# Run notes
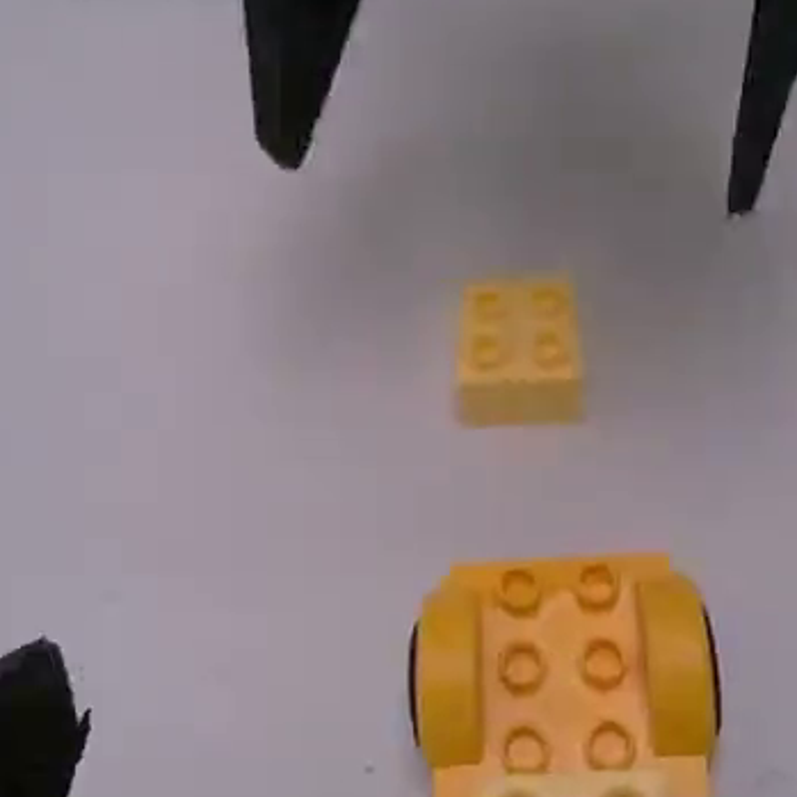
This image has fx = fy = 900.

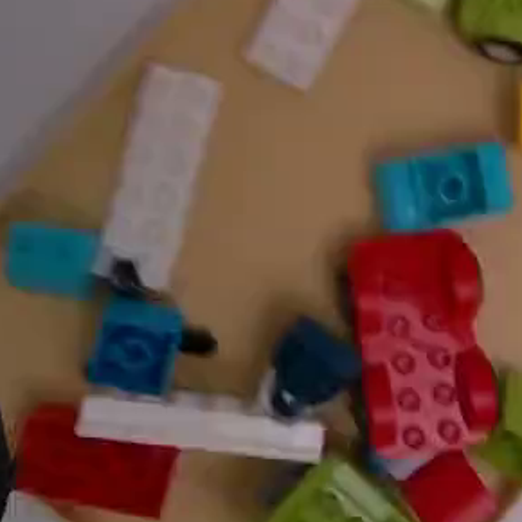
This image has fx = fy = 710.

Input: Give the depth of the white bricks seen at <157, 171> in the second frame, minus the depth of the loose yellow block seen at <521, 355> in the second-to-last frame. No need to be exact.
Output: 9 cm
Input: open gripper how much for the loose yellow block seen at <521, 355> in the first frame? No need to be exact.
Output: 3 cm
